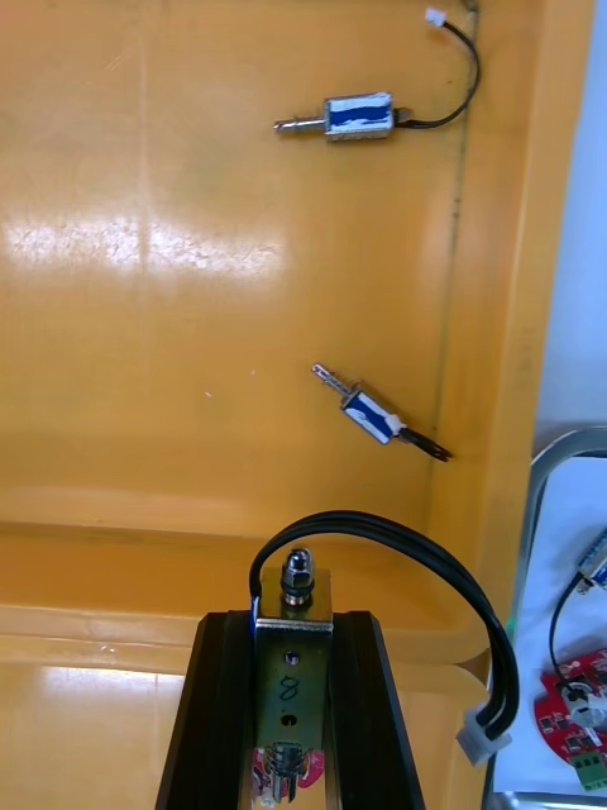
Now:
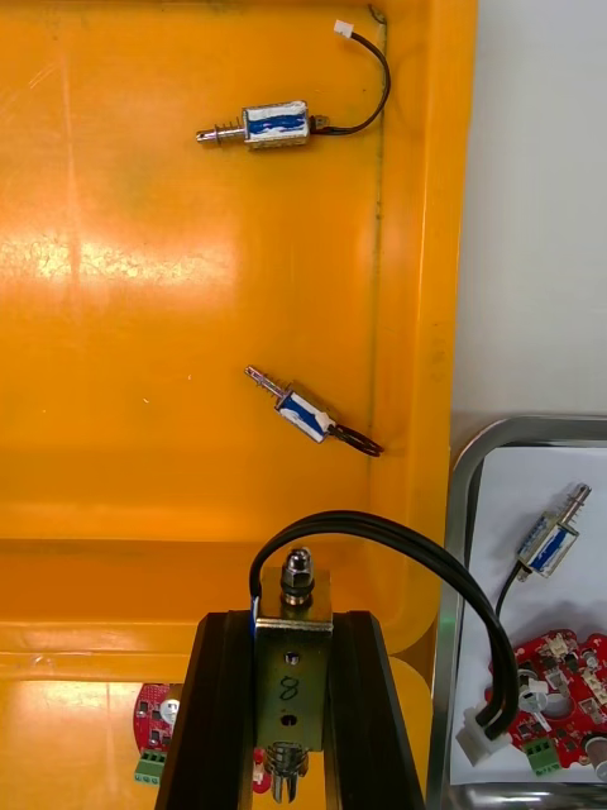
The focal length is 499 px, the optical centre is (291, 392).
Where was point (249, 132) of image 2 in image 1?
[330, 123]
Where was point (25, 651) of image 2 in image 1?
[88, 638]
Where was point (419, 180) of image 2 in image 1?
[517, 180]
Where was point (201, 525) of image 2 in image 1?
[258, 521]
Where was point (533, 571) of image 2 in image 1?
[594, 584]
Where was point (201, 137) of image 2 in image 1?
[279, 127]
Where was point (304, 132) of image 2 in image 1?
[387, 125]
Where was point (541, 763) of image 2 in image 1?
[591, 778]
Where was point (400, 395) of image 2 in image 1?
[479, 401]
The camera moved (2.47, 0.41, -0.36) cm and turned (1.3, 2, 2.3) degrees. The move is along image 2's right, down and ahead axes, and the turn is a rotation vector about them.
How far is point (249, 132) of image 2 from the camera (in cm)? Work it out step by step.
Match in image 1: (330, 123)
Lens distortion: small
With the camera's turn undone = (330, 123) rotated by (-1.3, -2, -2.3) degrees = (302, 137)
Shift in x = 302 - 249 = 53 px
Pixels from centre = 302 - 291 = 11 px
Depth = (focal length · move right - pixels from centre · move ahead) / shift = (499 · 2.47 - 11 · (-0.36)) / 53 = (1232.53 - (-3.96)) / 53 = 1236.49 / 53 = 23.3 cm
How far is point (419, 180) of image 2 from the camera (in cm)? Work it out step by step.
Match in image 1: (517, 180)
Lens distortion: small
With the camera's turn undone = (517, 180) rotated by (-1.3, -2, -2.3) degrees = (486, 188)
Shift in x = 486 - 419 = 67 px
Pixels from centre = 486 - 291 = 195 px
Depth = (focal length · move right - pixels from centre · move ahead) / shift = (499 · 2.47 - 195 · (-0.36)) / 67 = (1232.53 - (-70.2)) / 67 = 1302.73 / 67 = 19.4 cm
